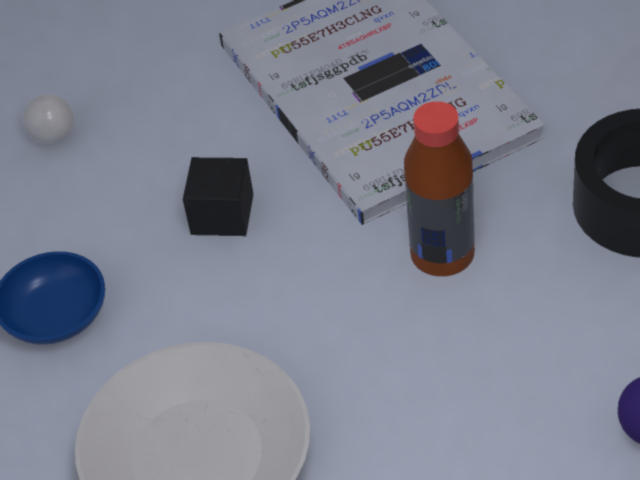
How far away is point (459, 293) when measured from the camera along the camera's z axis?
45.30 inches

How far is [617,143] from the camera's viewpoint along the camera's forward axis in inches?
46.85

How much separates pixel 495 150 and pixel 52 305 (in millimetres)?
350

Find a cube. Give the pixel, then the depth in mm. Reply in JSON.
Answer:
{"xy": [218, 196], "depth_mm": 1175}

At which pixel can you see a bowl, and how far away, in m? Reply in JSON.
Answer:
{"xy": [50, 297], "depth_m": 1.177}

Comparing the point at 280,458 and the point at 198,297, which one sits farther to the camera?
the point at 198,297

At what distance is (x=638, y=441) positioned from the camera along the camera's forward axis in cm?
103.7

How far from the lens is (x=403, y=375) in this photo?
1.109m

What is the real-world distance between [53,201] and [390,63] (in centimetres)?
28.7

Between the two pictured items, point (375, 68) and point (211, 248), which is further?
point (375, 68)

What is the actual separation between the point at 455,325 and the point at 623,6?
35.6 cm

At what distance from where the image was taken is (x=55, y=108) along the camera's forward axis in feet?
4.130

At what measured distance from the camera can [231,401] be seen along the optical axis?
3.611ft

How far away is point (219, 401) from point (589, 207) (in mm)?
296

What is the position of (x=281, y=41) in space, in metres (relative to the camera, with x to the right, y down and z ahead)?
(-0.031, -0.162, 1.318)

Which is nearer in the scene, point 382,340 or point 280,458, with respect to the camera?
point 280,458

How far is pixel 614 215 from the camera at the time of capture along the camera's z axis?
1134 mm

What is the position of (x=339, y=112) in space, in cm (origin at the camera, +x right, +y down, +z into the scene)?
(1.5, -9.9, 125.9)

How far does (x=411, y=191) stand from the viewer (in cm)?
110.8
